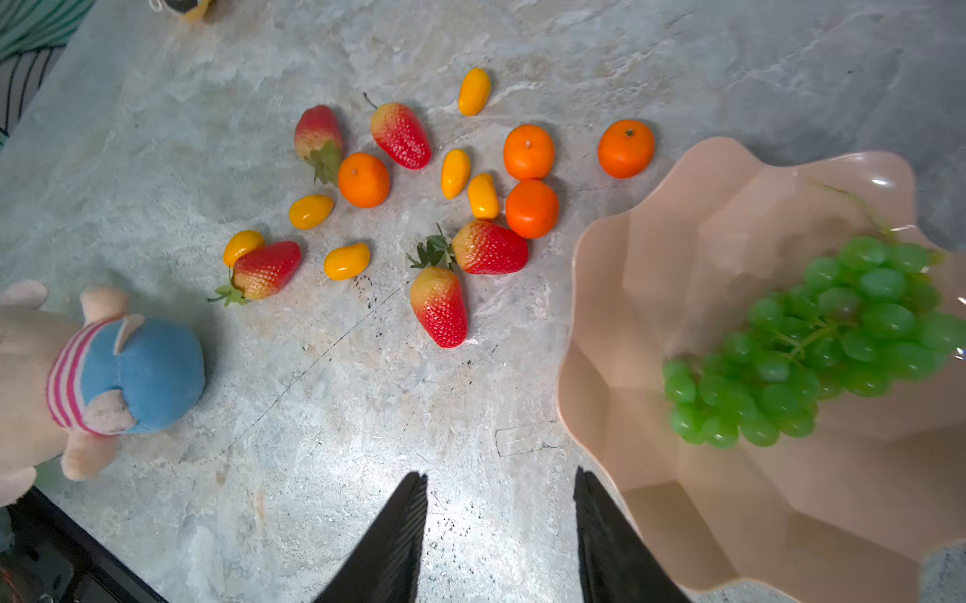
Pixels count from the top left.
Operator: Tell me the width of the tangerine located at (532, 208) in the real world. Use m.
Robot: About 0.041 metres
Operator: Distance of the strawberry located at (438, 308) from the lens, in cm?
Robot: About 25.7 centimetres
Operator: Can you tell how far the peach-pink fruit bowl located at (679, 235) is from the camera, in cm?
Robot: About 24.4 centimetres
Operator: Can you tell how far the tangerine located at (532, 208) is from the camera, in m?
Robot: About 0.258 metres
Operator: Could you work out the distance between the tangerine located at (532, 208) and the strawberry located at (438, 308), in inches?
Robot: About 3.9 inches
